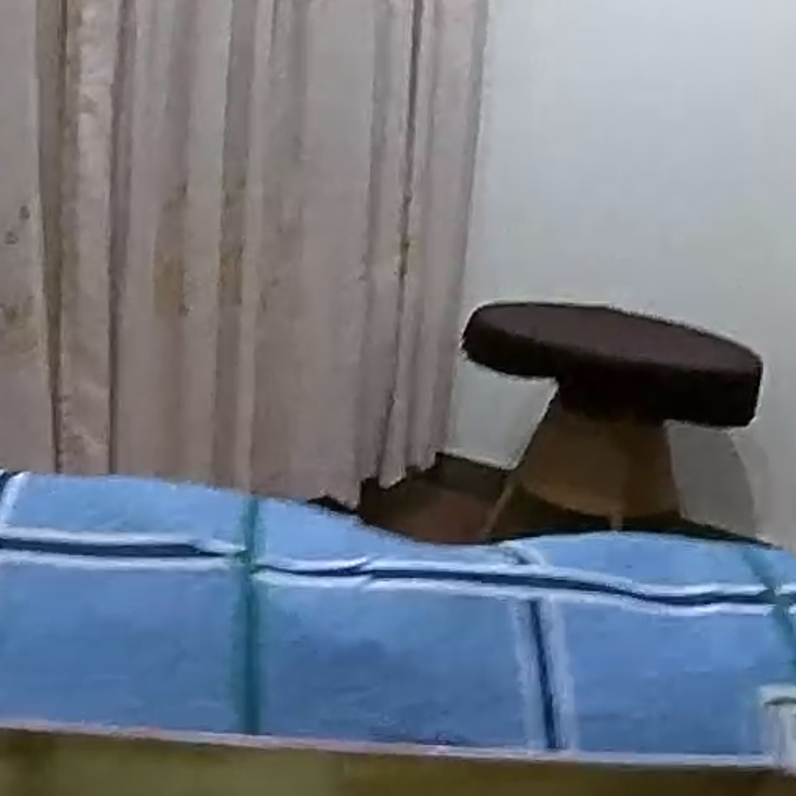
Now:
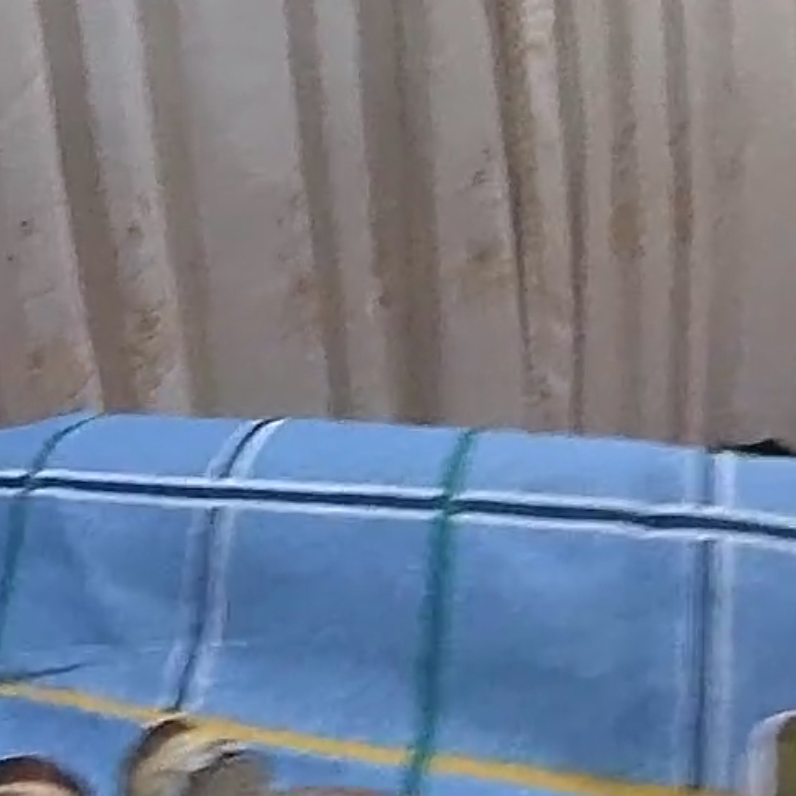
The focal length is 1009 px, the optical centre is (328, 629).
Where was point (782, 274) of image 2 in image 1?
[338, 332]
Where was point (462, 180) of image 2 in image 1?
out of view
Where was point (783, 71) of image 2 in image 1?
[354, 133]
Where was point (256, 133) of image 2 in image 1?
out of view
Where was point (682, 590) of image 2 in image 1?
out of view
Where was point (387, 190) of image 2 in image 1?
out of view
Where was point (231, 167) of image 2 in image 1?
out of view
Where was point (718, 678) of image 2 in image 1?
out of view
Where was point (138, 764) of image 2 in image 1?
out of view
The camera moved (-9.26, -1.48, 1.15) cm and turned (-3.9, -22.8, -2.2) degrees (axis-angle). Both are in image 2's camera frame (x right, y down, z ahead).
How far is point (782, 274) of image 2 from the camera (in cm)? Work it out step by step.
Match in image 1: (338, 332)
Lens distortion: too large to triangulate
Depth ≈ 178.1 cm
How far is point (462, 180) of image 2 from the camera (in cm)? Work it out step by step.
Match in image 1: out of view, so can't triangulate
Depth ≈ 119.9 cm
